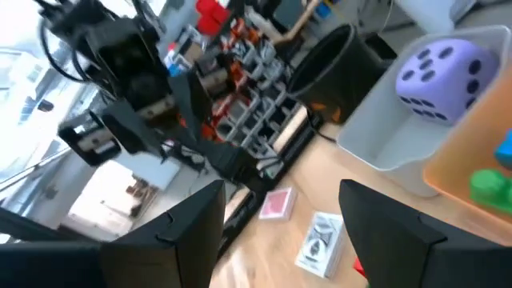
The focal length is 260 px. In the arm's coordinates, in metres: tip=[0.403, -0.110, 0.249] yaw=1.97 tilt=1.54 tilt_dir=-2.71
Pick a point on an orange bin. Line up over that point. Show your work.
Orange bin: at (465, 155)
Going straight down, the gripper lands: below the image
Gap right in the image ≈ 0.086 m
Gap up in the image ≈ 0.143 m
Image right, in the arm's axes = (cos(yaw), sin(yaw)) = (cos(1.97), sin(1.97)) = (-0.389, 0.921)
Image up, in the arm's axes = (-sin(yaw), cos(yaw)) = (-0.921, -0.389)
Move = gap right × image right + gap up × image up = 0.086 × (-0.389, 0.921) + 0.143 × (-0.921, -0.389) = (-0.165, 0.024) m
New position = tip + move = (0.403, -0.110) + (-0.165, 0.024) = (0.238, -0.086) m
Length of the move = √((-0.165)² + 0.024²) = 0.167 m
Lined up already (within 0.02 m)? 0.167 ≥ 0.02, so no
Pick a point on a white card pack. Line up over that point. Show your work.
White card pack: at (317, 260)
Going straight down, the gripper lands: below the image
Gap right in the image ≈ -0.139 m
Gap up in the image ≈ 0.183 m
Image right, in the arm's axes = (cos(yaw), sin(yaw)) = (cos(1.97), sin(1.97)) = (-0.389, 0.921)
Image up, in the arm's axes = (-sin(yaw), cos(yaw)) = (-0.921, -0.389)
Move = gap right × image right + gap up × image up = -0.139 × (-0.389, 0.921) + 0.183 × (-0.921, -0.389) = (-0.114, -0.199) m
New position = tip + move = (0.403, -0.110) + (-0.114, -0.199) = (0.289, -0.309) m
Length of the move = √((-0.114)² + (-0.199)²) = 0.229 m
Lined up already (within 0.02 m)? 0.229 ≥ 0.02, so no
